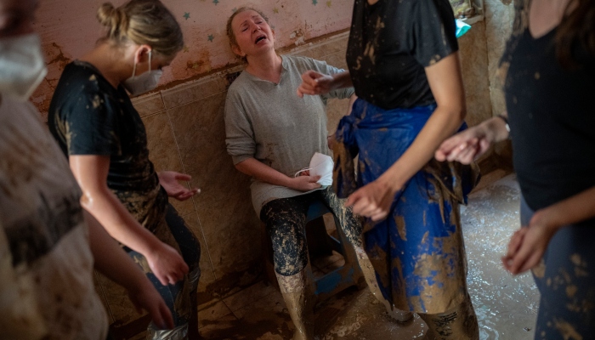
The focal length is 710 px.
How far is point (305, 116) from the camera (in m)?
2.73
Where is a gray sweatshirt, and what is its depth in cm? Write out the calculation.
Position in the image: (278, 123)
Opposite edges: (256, 212), (300, 57)
Size in the image = √((300 - 256)² + (212 - 57)²) = 161 px
True size ≈ 61.7 cm
Distance from the camera = focal length × true size / size in the image = 710 × 61.7 / 161 = 272.1 cm
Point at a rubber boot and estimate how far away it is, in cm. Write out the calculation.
Position in the image: (376, 290)
Opposite edges: (354, 246), (402, 322)
Size in the image = √((402 - 354)² + (322 - 246)²) = 90 px
True size ≈ 33.1 cm
Distance from the camera = focal length × true size / size in the image = 710 × 33.1 / 90 = 261.1 cm
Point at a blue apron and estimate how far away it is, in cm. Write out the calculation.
Position in the image: (413, 212)
Opposite edges: (364, 100), (444, 311)
Size in the image = √((444 - 364)² + (311 - 100)²) = 226 px
True size ≈ 64.2 cm
Distance from the camera = focal length × true size / size in the image = 710 × 64.2 / 226 = 201.7 cm
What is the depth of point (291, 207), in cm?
259.4
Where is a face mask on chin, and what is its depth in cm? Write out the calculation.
Position in the image: (143, 80)
Opposite edges: (127, 90), (161, 70)
Size in the image = √((161 - 127)² + (90 - 70)²) = 39 px
True size ≈ 12.0 cm
Distance from the camera = focal length × true size / size in the image = 710 × 12.0 / 39 = 218.5 cm
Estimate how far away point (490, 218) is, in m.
3.11
